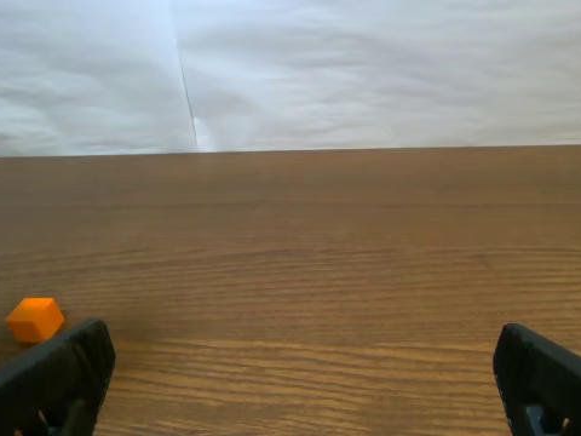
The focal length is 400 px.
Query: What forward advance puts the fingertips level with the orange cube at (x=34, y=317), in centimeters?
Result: 16.6
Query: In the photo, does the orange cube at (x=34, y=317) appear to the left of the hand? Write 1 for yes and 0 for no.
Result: 1
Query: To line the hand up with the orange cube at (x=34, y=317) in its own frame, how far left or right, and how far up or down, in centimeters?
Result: left: 22.0 / down: 14.5
